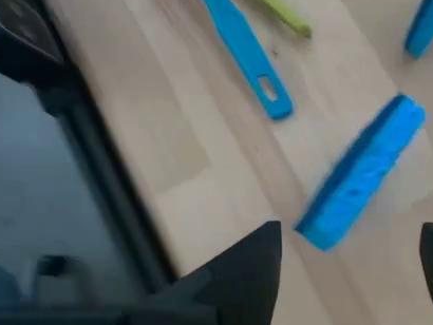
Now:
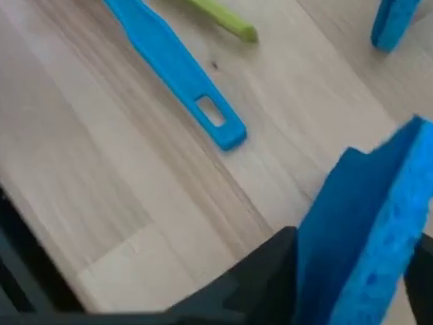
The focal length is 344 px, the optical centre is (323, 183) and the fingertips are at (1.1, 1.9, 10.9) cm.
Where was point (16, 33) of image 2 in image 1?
[133, 17]
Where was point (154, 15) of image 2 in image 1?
[236, 9]
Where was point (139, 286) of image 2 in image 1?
[200, 215]
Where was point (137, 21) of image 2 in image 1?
[223, 13]
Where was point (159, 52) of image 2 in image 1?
[236, 38]
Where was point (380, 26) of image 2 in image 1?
[411, 36]
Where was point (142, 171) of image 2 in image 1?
[210, 128]
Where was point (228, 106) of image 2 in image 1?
[281, 85]
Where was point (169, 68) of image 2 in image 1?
[242, 51]
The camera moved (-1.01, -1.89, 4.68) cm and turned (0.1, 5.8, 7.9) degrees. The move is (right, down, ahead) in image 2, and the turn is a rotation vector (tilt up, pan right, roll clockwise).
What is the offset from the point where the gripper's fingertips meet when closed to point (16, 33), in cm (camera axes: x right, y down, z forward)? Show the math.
Match in image 1: (133, 17)
Lens distortion: small
Without the rotation = (133, 17) rotated by (-0.1, -5.8, -7.9) degrees = (62, 38)
Parallax in x = 62 - 16 = 46 px
Pixels from centre = 62 - 323 = -261 px
Depth = (focal length * move right - pixels from centre * move ahead) / parallax = (344 * (-1.01) - (-261) * 4.68) / 46 = (-347.44 - (-1221.48)) / 46 = 874.04 / 46 = 19.0 cm
Right of the camera ≈ -17.2 cm
Down from the camera ≈ -8.4 cm
Offset = (right, down, depth) - fingertips = (-17.2, -8.4, 19.0) - (1.1, 1.9, 10.9) = (-18.3, -10.3, 8.1) cm
Would closing now pinch that exact spot? no
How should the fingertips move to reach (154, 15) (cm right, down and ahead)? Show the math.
Match in image 1: (236, 9)
Lens distortion: small
Without the rotation = (236, 9) rotated by (-0.1, -5.8, -7.9) degrees = (174, 20)
Parallax in x = 174 - 154 = 20 px
Pixels from centre = 174 - 323 = -149 px
Depth = (focal length * move right - pixels from centre * move ahead) / parallax = (344 * (-1.01) - (-149) * 4.68) / 20 = (-347.44 - (-697.32)) / 20 = 349.88 / 20 = 17.5 cm
Right of the camera ≈ -8.7 cm
Down from the camera ≈ -8.7 cm
Offset = (right, down, depth) - fingertips = (-8.7, -8.7, 17.5) - (1.1, 1.9, 10.9) = (-9.8, -10.6, 6.6) cm
Would closing now pinch that exact spot? no
